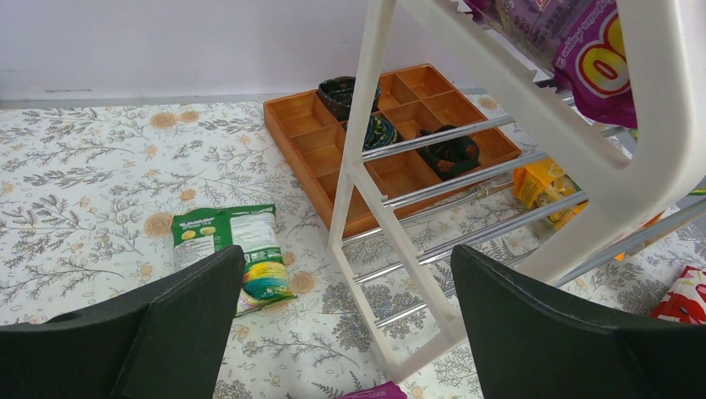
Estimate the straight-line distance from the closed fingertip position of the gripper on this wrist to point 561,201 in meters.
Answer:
0.275

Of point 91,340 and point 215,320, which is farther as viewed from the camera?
point 215,320

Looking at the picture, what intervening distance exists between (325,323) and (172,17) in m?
0.491

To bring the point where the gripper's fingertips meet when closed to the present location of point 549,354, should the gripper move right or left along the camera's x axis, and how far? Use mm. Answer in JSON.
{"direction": "right", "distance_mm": 44}

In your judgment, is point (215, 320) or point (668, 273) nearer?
point (215, 320)

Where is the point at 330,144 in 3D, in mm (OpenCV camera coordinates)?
(-40, -97, 581)

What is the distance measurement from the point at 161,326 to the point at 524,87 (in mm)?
146

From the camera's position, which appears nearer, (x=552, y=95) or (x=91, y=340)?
(x=91, y=340)

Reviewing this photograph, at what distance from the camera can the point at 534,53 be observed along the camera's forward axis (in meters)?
0.148

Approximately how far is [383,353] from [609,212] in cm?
31.4

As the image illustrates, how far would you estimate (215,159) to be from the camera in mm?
545

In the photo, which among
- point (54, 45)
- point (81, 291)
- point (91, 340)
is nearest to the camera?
point (91, 340)

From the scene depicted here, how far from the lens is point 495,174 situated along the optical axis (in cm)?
34.9

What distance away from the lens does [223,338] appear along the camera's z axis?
0.405 feet

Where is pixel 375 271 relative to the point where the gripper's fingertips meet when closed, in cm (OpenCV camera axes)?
(2.8, 6.5, 29.2)

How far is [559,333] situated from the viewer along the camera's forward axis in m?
0.072

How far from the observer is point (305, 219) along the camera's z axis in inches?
19.97

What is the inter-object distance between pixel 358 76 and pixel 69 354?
239mm

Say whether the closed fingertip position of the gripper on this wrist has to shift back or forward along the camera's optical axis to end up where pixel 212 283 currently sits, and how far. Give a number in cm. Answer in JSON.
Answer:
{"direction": "back", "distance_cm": 3.6}

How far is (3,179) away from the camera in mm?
471

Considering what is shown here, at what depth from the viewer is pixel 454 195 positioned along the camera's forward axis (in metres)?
0.570

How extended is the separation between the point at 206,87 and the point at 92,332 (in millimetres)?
652

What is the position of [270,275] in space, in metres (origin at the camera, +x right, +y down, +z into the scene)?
(-0.098, 0.084, 0.417)

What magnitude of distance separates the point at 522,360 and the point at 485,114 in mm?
702

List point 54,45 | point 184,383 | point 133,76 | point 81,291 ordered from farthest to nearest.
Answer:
1. point 133,76
2. point 54,45
3. point 81,291
4. point 184,383

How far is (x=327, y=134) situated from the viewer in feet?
1.857

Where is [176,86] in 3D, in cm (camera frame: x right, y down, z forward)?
(-31.0, -20.4, 61.7)
